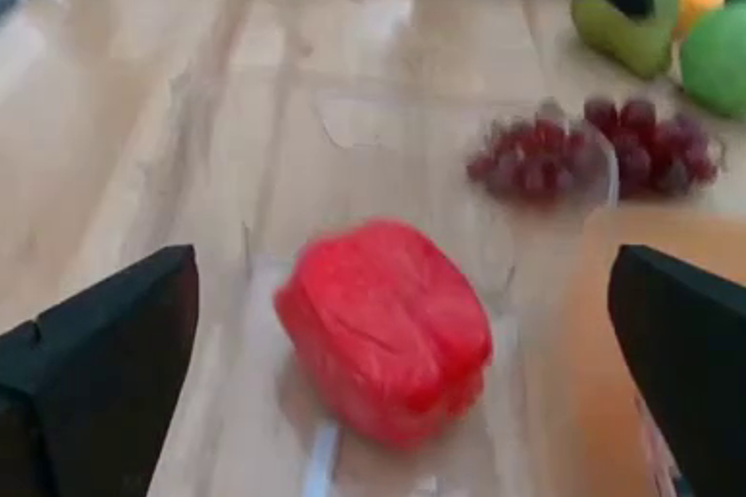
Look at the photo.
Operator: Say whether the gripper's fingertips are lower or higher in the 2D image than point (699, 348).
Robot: Higher.
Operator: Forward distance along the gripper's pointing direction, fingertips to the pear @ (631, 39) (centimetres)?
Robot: ~37 cm.
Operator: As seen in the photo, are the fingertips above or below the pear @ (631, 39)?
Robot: Below.
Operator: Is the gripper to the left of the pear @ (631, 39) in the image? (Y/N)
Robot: Y.
